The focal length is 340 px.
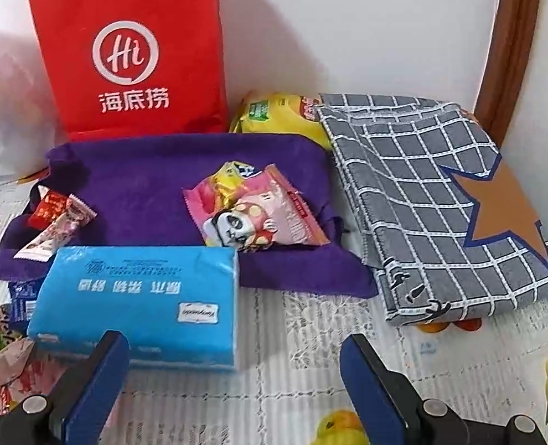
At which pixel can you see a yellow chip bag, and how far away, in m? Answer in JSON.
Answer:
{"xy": [280, 113], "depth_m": 0.454}

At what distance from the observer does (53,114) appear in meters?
0.410

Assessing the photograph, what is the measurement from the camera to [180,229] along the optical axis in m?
0.339

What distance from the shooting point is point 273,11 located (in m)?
0.432

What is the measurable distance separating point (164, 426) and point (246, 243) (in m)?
0.158

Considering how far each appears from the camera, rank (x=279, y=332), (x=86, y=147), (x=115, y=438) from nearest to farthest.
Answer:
(x=115, y=438)
(x=279, y=332)
(x=86, y=147)

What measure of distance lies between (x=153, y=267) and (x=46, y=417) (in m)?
0.181

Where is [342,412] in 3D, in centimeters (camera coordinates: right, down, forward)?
(5.5, 13.9, 22.2)

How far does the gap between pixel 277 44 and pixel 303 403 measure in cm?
46.9

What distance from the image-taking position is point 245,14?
432 mm

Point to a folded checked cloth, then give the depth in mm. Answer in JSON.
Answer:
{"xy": [438, 198], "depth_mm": 375}

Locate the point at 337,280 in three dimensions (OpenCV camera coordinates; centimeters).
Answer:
(5.6, 5.0, 29.3)

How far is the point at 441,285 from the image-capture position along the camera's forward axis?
0.892 ft

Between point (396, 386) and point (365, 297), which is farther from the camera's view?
point (365, 297)

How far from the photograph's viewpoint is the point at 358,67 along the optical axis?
499mm

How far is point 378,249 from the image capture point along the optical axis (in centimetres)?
29.1

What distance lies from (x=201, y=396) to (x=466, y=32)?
0.640 metres

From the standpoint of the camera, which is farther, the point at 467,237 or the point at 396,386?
the point at 467,237

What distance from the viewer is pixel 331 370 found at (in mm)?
248
